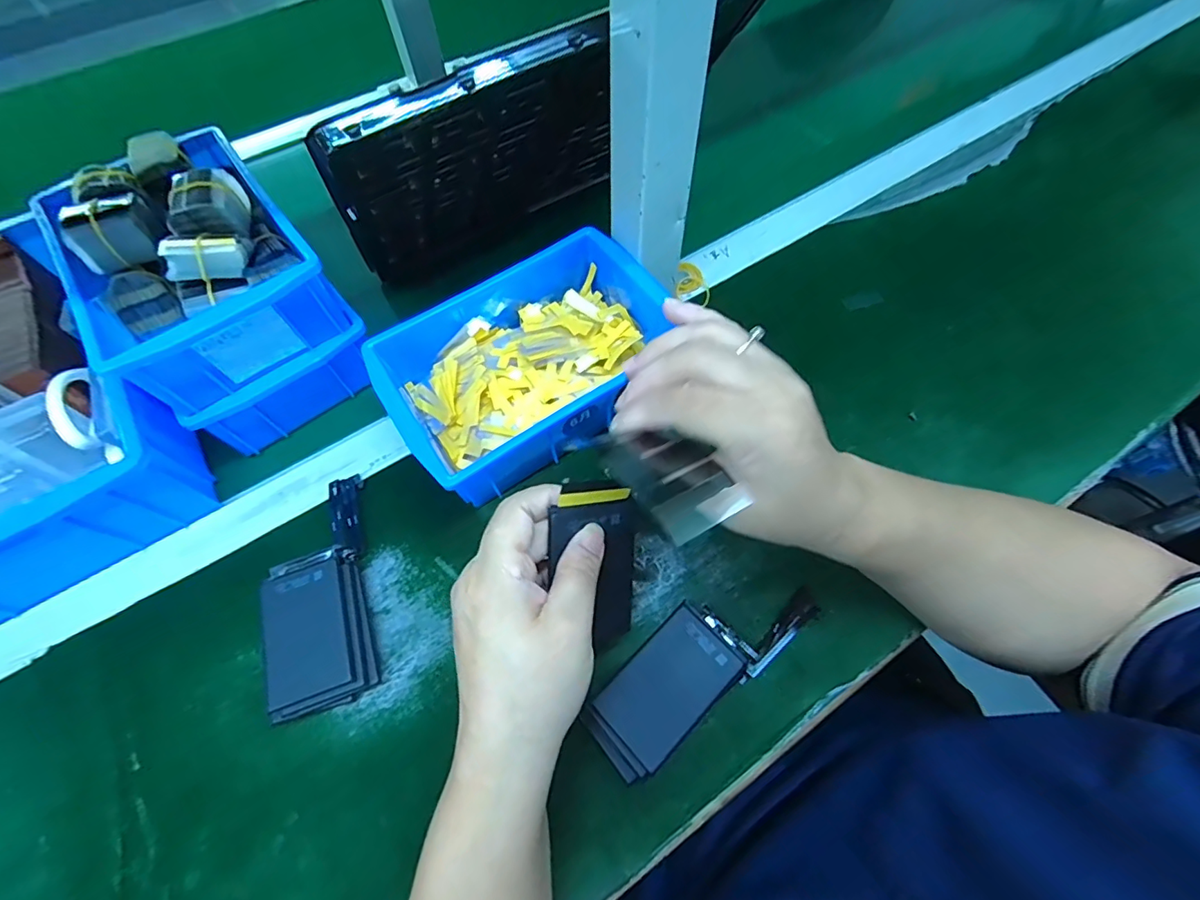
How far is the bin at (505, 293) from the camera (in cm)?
37.6
